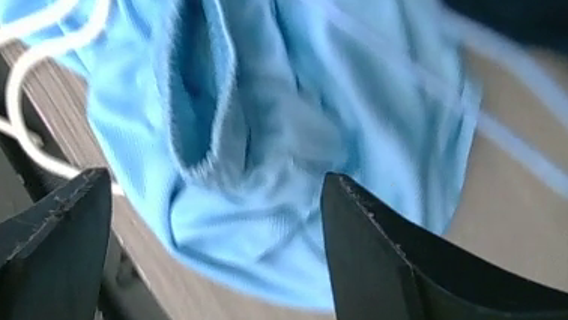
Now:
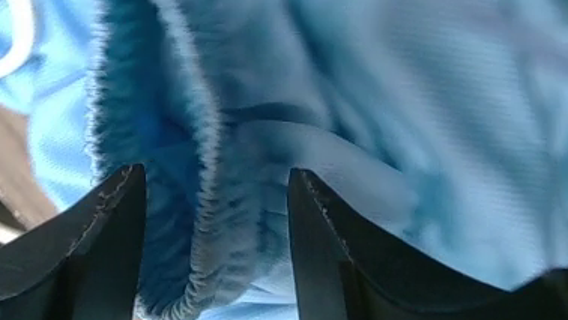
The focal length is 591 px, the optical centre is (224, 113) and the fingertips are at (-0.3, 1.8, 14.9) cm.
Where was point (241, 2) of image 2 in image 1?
[246, 9]
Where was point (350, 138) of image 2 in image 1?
[305, 99]
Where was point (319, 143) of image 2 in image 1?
[285, 99]
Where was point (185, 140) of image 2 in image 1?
[201, 91]
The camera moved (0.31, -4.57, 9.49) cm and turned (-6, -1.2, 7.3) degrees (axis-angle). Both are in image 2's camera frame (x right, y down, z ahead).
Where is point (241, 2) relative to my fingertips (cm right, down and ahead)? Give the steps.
Match in image 1: (246, 9)
Lens distortion: small
With the camera's turn undone = (246, 9) rotated by (6, 1.2, -7.3) degrees = (241, -59)
Disparity in y = -59 - 2 = -61 px
Pixels from centre = -59 - 113 = -172 px
Depth = (focal length * move down - pixels from centre * move ahead) / disparity = (591 * (-4.57) - (-172) * 9.49) / (-61) = (-2700.87 - (-1632.28)) / (-61) = -1068.59 / (-61) = 17.5 cm
Right of the camera = (x - centre x) * depth / focal length = (241 - 224) * 17.5 / 591 = 0.5 cm
Down from the camera = (y - centre y) * depth / focal length = (2 - 113) * 17.5 / 591 = -3.3 cm
Offset = (right, down, depth) - fingertips = (0.5, -3.3, 17.5) - (-0.3, 1.8, 14.9) = (0.8, -5.1, 2.6) cm
Would the fingertips close on that exact spot? no
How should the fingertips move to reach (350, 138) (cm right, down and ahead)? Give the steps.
Match in image 1: (305, 99)
Lens distortion: small
With the camera's turn undone = (305, 99) rotated by (6, 1.2, -7.3) degrees = (312, 26)
Disparity in y = 26 - 138 = -112 px
Pixels from centre = 26 - 113 = -87 px
Depth = (focal length * move down - pixels from centre * move ahead) / disparity = (591 * (-4.57) - (-87) * 9.49) / (-112) = (-2700.87 - (-825.63)) / (-112) = -1875.24 / (-112) = 16.7 cm
Right of the camera = (x - centre x) * depth / focal length = (350 - 224) * 16.7 / 591 = 3.6 cm
Down from the camera = (y - centre y) * depth / focal length = (138 - 113) * 16.7 / 591 = 0.7 cm
Offset = (right, down, depth) - fingertips = (3.6, 0.7, 16.7) - (-0.3, 1.8, 14.9) = (3.9, -1.1, 1.8) cm
Would the fingertips close on that exact spot? no
